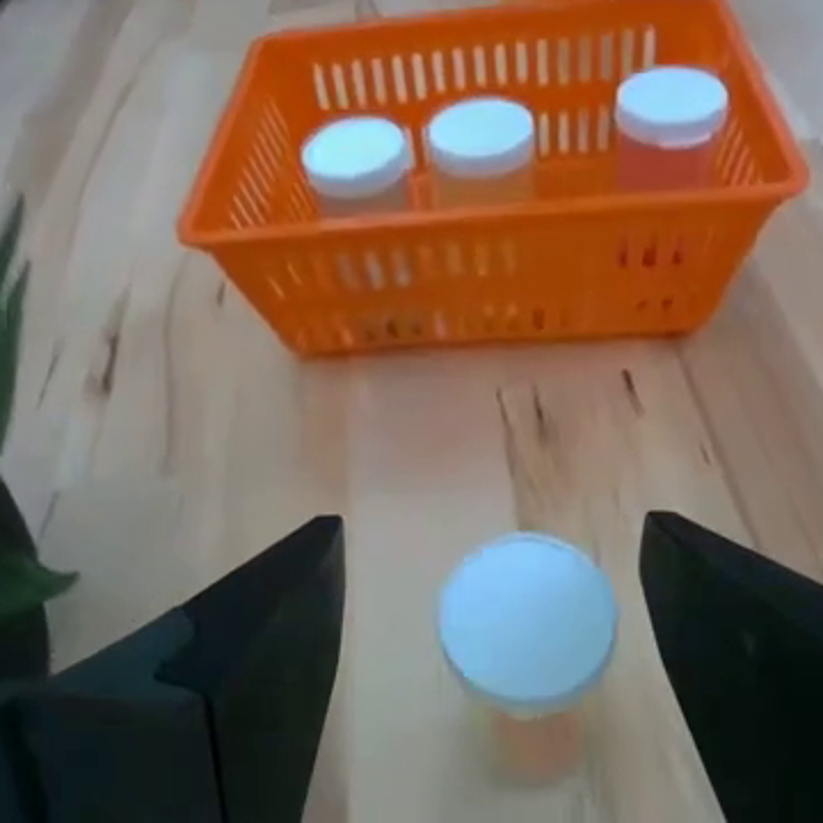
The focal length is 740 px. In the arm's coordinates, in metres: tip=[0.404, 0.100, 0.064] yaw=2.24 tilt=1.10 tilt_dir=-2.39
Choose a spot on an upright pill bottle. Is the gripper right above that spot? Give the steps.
Upright pill bottle: pixel (529, 629)
Where the gripper would land: (504, 564)
Gap right in the picture: about 0.003 m
Gap up in the picture: about -0.010 m
Picture right, in the arm's axes = (cos(yaw), sin(yaw)) = (cos(2.24), sin(2.24)) = (-0.620, 0.784)
Picture up, in the arm's axes = (-sin(yaw), cos(yaw)) = (-0.784, -0.620)
Move = gap right * picture right + gap up * picture up = 0.003 * (-0.620, 0.784) + (-0.010) * (-0.784, -0.620) = (0.006, 0.009) m
Goal = tip + move = (0.404, 0.100) + (0.006, 0.009) = (0.410, 0.109) m
Length of the move = sqrt(0.006^2 + 0.009^2) = 0.011 m
Lined up (within 0.02 m)? 0.011 < 0.02, so yes
